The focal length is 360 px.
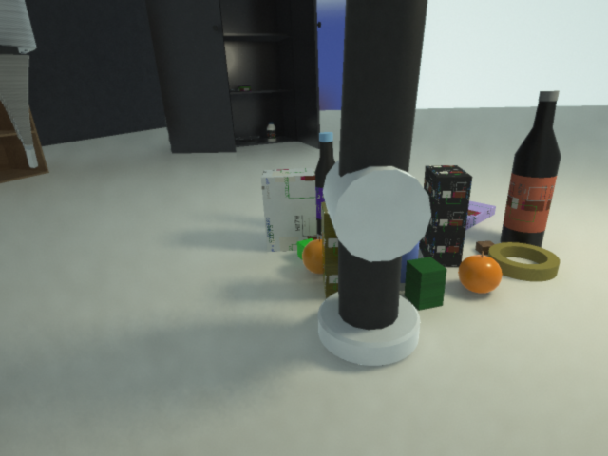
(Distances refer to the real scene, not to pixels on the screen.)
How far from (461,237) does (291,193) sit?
0.331 metres

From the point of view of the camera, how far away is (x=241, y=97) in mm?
2369

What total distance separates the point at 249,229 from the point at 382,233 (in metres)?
0.558

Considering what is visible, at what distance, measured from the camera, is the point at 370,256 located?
40.1 cm

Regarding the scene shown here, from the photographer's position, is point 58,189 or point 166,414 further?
point 58,189

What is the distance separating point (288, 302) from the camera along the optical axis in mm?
587

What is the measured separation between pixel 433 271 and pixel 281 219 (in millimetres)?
330

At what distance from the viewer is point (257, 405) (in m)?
0.399

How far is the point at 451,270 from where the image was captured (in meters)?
0.664

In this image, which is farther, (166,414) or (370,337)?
(370,337)

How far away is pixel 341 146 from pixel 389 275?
16.3cm

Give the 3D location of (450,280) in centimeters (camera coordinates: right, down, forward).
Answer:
(25.7, 9.2, 63.0)

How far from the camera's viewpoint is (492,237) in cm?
79.6

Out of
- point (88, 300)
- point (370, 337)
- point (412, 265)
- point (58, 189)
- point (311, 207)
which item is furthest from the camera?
point (58, 189)

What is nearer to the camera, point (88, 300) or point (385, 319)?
point (385, 319)

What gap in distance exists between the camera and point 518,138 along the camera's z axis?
2084 mm

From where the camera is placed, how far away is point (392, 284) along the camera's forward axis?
0.443 metres

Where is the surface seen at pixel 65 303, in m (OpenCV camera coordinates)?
(-0.407, 0.129, 0.614)

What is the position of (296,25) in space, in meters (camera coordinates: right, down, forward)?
(-0.040, -1.142, 2.028)

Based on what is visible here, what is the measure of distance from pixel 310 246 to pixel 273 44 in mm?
2091

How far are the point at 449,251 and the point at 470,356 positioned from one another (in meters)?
0.246

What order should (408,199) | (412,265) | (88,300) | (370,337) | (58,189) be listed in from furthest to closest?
(58,189)
(88,300)
(412,265)
(370,337)
(408,199)

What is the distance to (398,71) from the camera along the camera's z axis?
0.350 meters
